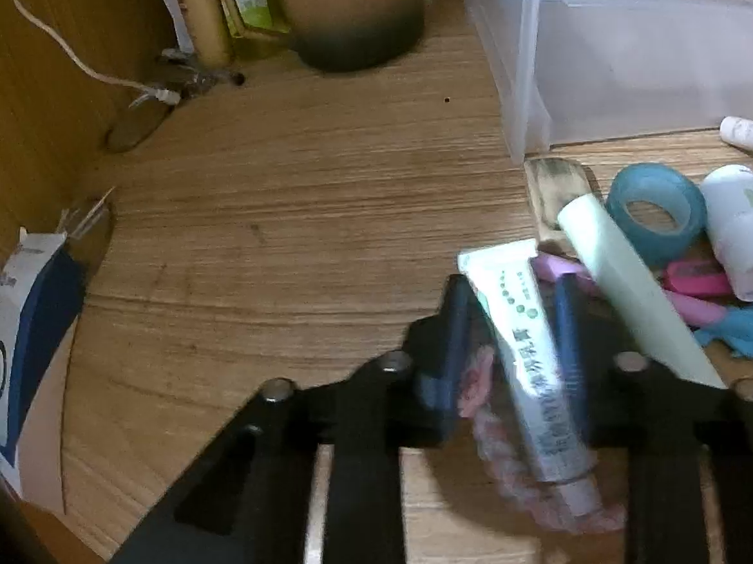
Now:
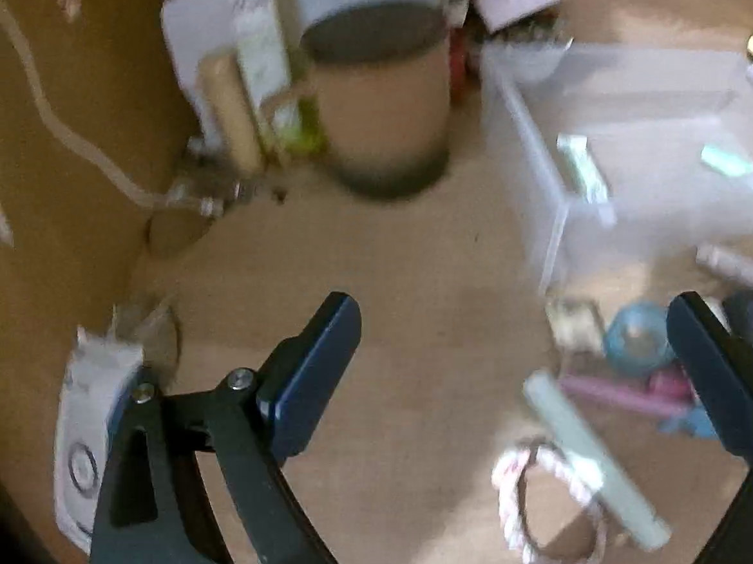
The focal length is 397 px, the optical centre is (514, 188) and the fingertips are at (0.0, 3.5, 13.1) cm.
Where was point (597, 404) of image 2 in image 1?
[593, 295]
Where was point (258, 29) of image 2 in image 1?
out of view
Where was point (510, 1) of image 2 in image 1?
out of view
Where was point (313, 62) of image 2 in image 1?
out of view
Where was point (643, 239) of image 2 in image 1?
[649, 105]
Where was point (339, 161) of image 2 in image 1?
[299, 26]
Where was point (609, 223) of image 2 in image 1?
[606, 49]
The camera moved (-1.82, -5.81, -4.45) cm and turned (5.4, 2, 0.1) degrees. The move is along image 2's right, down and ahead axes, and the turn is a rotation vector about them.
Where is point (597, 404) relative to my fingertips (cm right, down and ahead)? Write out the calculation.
Same point in image 1: (593, 295)
Lens distortion: too large to triangulate
Estimated depth ≈ 17.5 cm
Right of the camera ≈ 4.2 cm
Down from the camera ≈ 10.9 cm
From the fingertips = (right, down, depth) − fingertips = (4.2, 10.9, 17.5) − (0.0, 3.5, 13.1) = (4.2, 7.4, 4.4) cm
Between the fingers? no
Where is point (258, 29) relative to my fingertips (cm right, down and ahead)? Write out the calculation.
Same point in image 1: out of view, so can't triangulate
Estimated depth ≈ 19.4 cm
Right of the camera ≈ -15.9 cm
Down from the camera ≈ -9.9 cm
From the fingertips = (right, down, depth) − fingertips = (-15.9, -9.9, 19.4) − (0.0, 3.5, 13.1) = (-15.9, -13.4, 6.3) cm
Between the fingers? no
